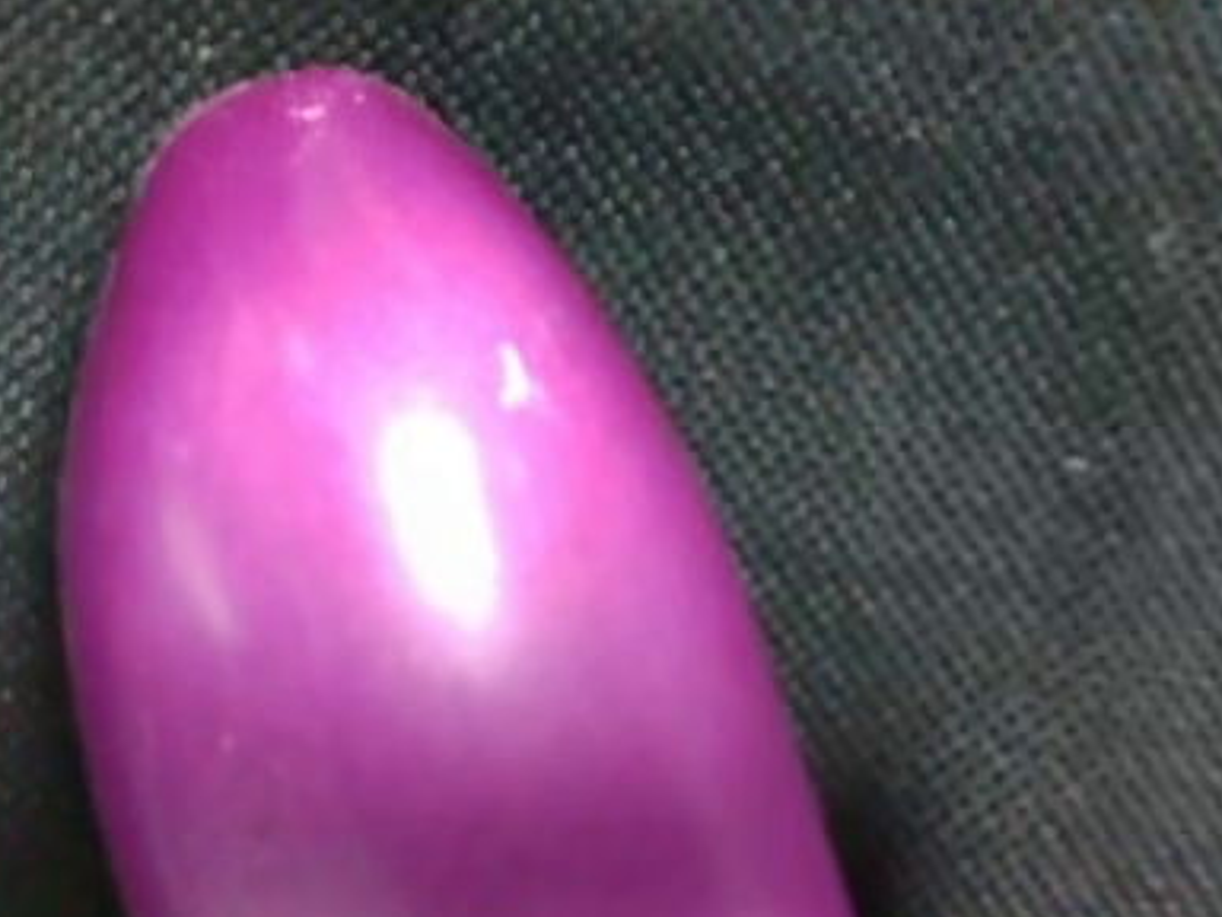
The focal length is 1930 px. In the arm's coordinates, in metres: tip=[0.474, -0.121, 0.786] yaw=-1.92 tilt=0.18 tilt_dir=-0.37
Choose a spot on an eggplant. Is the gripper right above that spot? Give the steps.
Eggplant: pixel (440, 695)
Going straight down, the gripper lands at: (512, 852)
Error right in the picture ≈ -0.005 m
Error up in the picture ≈ 0.010 m
Picture right, in the arm's axes = (cos(yaw), sin(yaw)) = (cos(-1.92), sin(-1.92)) = (-0.342, -0.940)
Picture up, in the arm's axes = (-sin(yaw), cos(yaw)) = (0.940, -0.342)
Move = error right × picture right + error up × picture up = -0.005 × (-0.342, -0.940) + 0.010 × (0.940, -0.342) = (0.011, 0.001) m
New position = tip + move = (0.474, -0.121) + (0.011, 0.001) = (0.485, -0.120) m
Length of the move = √(0.011² + 0.001²) = 0.011 m
Lined up (within 0.02 m)? 0.011 < 0.02, so yes
